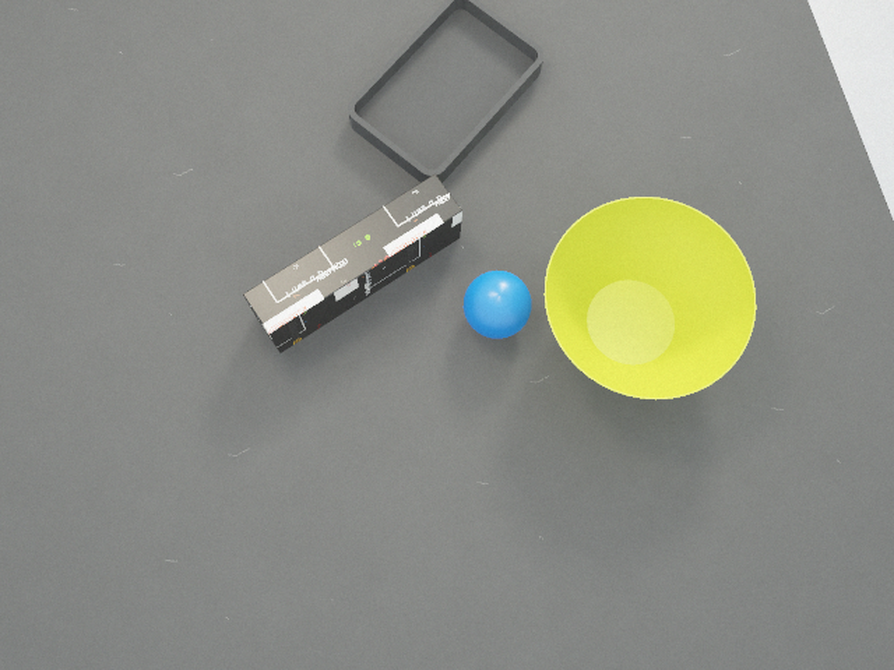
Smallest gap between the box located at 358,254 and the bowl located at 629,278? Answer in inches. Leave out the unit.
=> 3.3
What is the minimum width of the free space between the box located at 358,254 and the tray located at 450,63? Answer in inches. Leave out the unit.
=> 0.6
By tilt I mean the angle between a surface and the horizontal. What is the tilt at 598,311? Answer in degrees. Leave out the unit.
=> 0
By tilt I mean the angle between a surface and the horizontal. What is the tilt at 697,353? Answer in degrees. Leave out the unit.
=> 56
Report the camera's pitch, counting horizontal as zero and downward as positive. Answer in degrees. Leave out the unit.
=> 75
